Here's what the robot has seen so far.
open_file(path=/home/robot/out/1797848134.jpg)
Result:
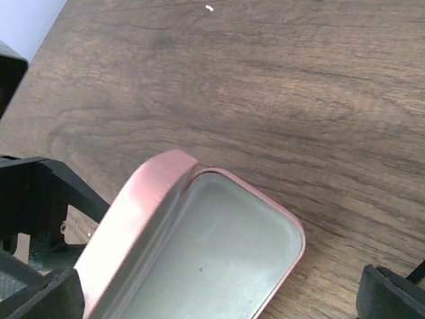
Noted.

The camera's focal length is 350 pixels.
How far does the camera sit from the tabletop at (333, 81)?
Roughly 23.5 centimetres.

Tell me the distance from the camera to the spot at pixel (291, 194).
It's roughly 21.9 centimetres from the lens.

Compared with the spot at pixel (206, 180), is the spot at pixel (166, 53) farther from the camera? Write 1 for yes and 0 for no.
1

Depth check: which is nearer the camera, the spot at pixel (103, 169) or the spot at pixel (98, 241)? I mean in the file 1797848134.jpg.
The spot at pixel (98, 241) is closer to the camera.

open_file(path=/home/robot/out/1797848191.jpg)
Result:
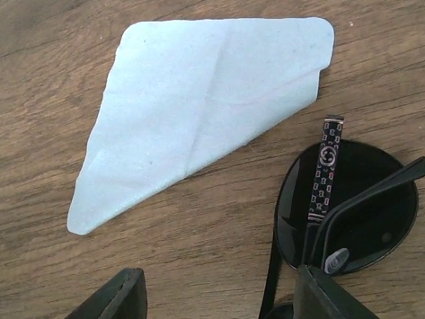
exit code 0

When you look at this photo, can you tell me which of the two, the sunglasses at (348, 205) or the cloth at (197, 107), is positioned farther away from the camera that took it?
It would be the cloth.

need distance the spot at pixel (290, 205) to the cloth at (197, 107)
Roughly 7.7 centimetres in a straight line.

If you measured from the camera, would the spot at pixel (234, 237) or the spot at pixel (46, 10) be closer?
The spot at pixel (234, 237), it seems.

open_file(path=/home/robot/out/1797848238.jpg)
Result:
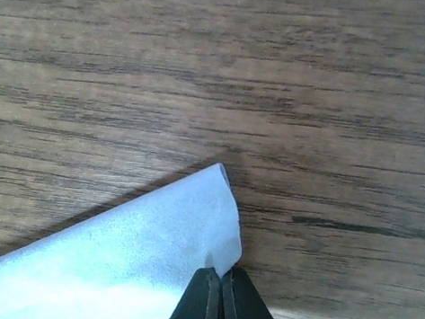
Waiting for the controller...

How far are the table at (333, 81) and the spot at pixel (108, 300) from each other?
The distance is about 8.7 centimetres.

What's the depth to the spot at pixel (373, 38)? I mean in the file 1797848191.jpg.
Maybe 17.3 centimetres.

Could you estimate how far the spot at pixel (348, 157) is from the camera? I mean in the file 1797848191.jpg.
About 15.3 centimetres.

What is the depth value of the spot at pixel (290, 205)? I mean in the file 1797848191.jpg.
Estimated at 15.5 centimetres.

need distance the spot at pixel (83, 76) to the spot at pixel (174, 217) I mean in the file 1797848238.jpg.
The distance is about 4.3 centimetres.

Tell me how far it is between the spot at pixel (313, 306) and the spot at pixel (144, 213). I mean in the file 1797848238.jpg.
About 5.2 centimetres, straight-line.

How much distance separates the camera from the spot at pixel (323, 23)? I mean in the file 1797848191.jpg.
Depth: 18.4 centimetres.

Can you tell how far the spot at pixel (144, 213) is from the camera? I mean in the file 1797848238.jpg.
Roughly 9.4 centimetres from the viewpoint.

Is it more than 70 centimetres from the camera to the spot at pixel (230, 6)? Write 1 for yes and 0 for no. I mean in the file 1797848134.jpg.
0

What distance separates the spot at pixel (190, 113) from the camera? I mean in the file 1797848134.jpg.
Depth: 30.5 centimetres.

